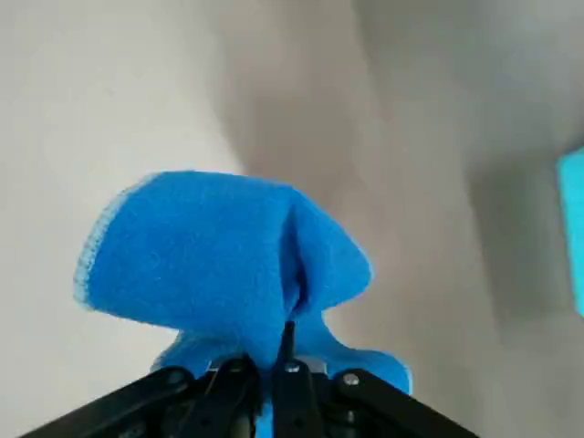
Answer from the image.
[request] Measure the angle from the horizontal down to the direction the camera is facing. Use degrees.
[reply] 73 deg
